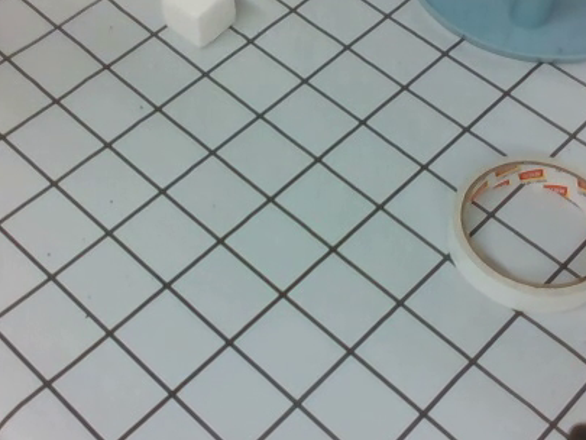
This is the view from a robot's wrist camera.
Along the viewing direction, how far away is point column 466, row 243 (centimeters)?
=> 47.4 centimetres.
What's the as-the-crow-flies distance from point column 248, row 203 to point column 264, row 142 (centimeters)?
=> 4.6 centimetres.
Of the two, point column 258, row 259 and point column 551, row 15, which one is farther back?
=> Point column 551, row 15.
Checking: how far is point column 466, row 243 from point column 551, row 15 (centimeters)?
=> 20.9 centimetres.
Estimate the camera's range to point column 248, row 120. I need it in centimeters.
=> 53.9 centimetres.
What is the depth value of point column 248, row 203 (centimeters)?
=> 50.5 centimetres.
